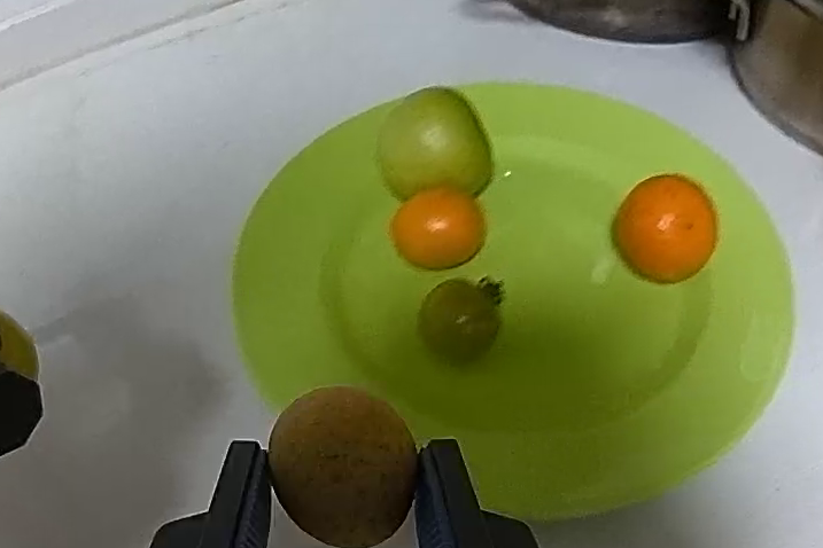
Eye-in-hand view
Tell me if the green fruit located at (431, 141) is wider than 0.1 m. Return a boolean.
false
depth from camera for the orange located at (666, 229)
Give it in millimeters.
242 mm
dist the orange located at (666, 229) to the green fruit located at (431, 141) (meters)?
0.098 m
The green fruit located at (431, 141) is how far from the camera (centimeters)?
27.6 cm
